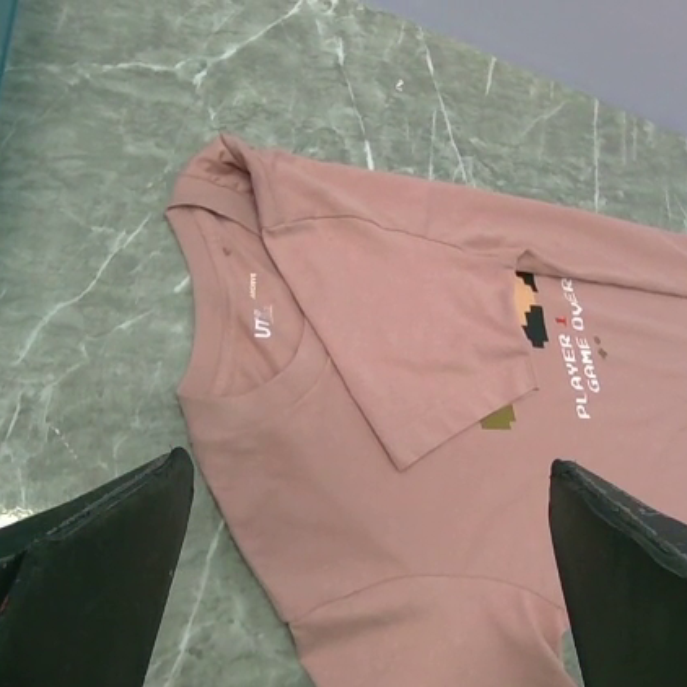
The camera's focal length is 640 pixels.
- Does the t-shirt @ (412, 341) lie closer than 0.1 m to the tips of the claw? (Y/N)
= N
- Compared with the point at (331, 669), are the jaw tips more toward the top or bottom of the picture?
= top
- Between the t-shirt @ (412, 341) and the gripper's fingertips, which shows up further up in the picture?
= the t-shirt @ (412, 341)
